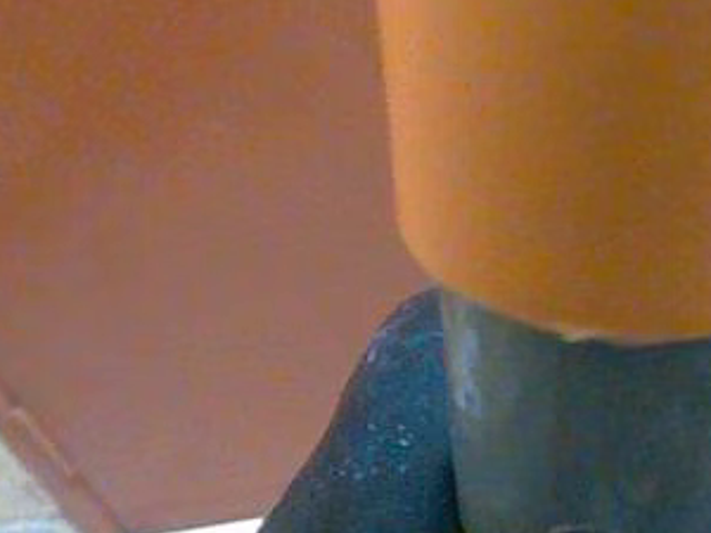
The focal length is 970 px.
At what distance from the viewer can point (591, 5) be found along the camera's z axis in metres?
0.04

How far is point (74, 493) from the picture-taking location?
1003mm

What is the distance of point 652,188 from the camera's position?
0.05 metres

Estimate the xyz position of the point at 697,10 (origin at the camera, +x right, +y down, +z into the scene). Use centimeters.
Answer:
(1.6, -1.2, 4.3)

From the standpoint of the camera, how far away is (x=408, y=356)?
0.243 ft

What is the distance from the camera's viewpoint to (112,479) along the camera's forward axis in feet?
3.27

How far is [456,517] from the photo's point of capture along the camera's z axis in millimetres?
63

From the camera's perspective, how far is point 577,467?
0.05m

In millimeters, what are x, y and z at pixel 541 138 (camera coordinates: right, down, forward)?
(10, -7, 49)

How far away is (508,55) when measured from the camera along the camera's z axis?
0.155ft

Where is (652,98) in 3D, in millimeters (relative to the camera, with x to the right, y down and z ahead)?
(14, -8, 46)

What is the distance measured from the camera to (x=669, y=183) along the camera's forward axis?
0.05m
